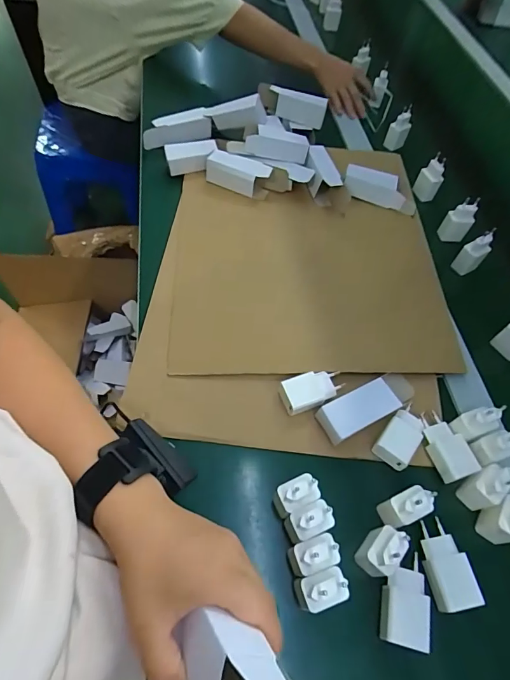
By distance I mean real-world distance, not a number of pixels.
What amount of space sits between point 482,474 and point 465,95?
973 millimetres

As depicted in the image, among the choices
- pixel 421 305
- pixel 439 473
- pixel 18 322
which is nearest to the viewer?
pixel 18 322

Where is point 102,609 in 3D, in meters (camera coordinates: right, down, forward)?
(-0.097, 0.172, 0.251)

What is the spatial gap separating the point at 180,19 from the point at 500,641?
1.099 metres

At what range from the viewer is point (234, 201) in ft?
2.196

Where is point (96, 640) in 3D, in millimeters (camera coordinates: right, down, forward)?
(-97, 184, 240)

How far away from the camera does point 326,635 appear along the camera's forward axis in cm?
38.2

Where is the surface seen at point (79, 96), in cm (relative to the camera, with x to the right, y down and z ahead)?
(-44.0, -60.9, 98.4)

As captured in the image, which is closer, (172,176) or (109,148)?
(172,176)

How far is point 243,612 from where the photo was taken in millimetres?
231

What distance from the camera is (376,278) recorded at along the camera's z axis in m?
0.637

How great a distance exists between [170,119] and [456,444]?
0.706m

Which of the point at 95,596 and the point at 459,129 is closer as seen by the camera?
the point at 95,596

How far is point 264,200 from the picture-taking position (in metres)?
0.676

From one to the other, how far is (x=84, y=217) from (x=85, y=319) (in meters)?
0.691

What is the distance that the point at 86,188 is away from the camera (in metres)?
1.385

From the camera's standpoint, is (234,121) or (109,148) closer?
(234,121)

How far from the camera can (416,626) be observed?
0.360m

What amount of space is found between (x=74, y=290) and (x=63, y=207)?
705mm

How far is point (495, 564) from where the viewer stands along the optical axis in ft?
1.370

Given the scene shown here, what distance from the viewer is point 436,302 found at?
616mm

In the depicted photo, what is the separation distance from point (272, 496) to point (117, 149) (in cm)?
102.1

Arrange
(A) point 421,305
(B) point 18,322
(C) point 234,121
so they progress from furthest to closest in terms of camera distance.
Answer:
(C) point 234,121
(A) point 421,305
(B) point 18,322
